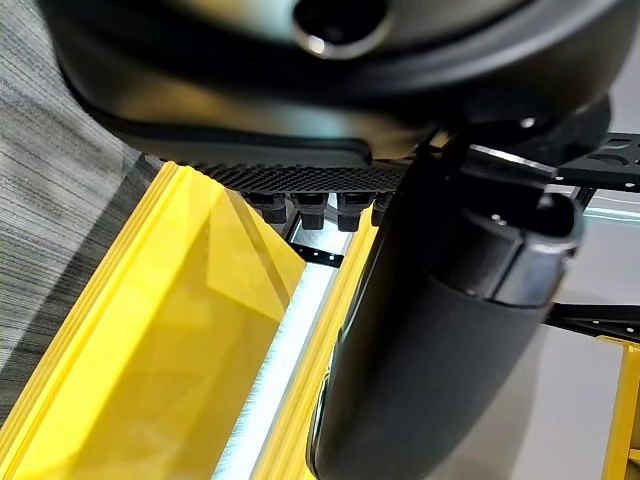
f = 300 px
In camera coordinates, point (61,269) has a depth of 56 cm.
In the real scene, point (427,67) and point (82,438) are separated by 66 cm, point to point.
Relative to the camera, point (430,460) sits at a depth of 8 cm.
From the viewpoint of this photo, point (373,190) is 10 cm away.
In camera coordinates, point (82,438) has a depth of 46 cm.
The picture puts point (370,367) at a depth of 7 cm.
